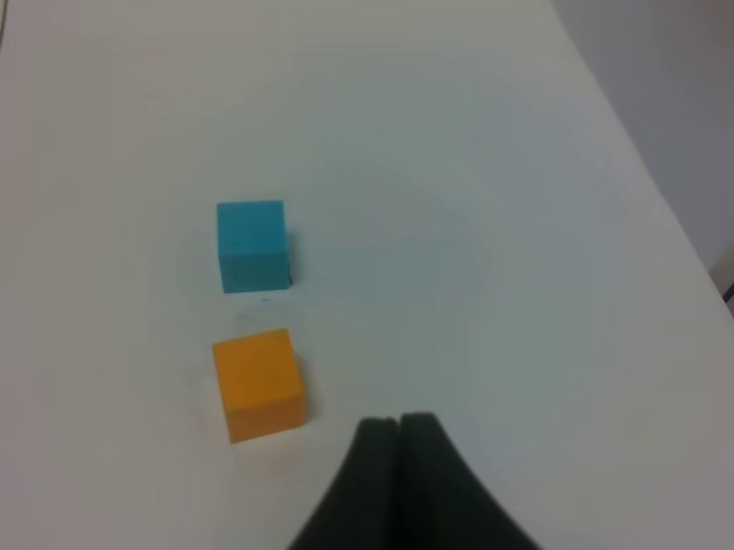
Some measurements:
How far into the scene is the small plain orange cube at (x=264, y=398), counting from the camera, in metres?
~0.350 metres.
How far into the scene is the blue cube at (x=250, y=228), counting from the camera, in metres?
~0.420 metres.
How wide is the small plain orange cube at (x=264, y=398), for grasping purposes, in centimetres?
~4.0 centimetres.
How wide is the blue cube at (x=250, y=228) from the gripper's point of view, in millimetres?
~41 millimetres.
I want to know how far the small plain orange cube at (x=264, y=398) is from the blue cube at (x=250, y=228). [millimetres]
~115 millimetres.
